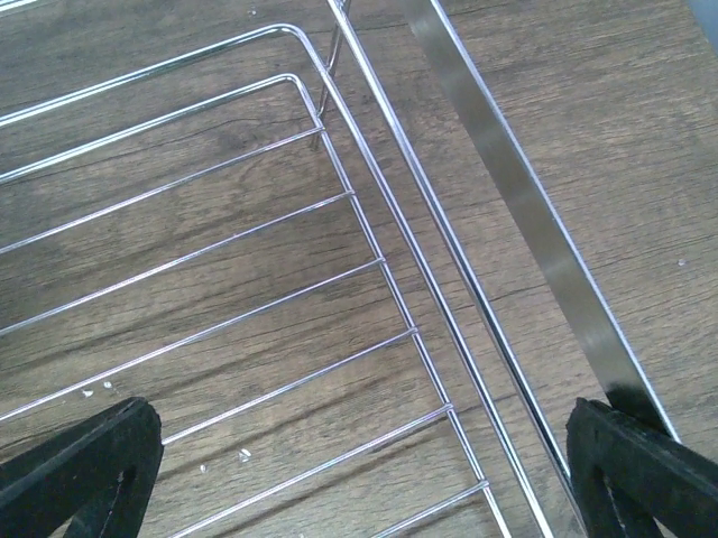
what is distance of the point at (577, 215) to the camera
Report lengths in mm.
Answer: 203 millimeters
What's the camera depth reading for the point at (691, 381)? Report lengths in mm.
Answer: 190 millimeters
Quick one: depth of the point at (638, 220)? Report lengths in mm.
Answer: 204 millimeters
